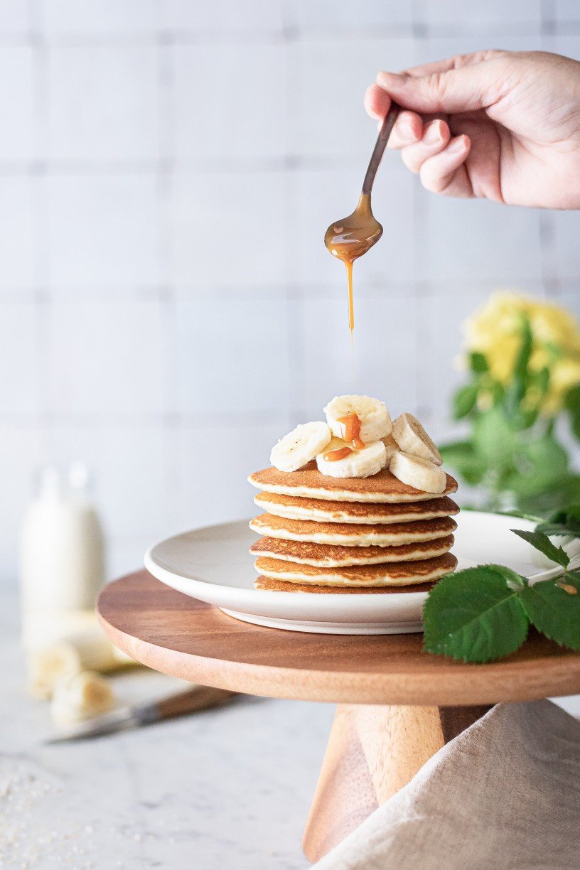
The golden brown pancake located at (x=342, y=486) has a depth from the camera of 70.8 cm.
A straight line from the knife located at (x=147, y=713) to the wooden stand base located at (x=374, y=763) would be 24.4 cm long.
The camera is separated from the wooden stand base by 73.6 cm.
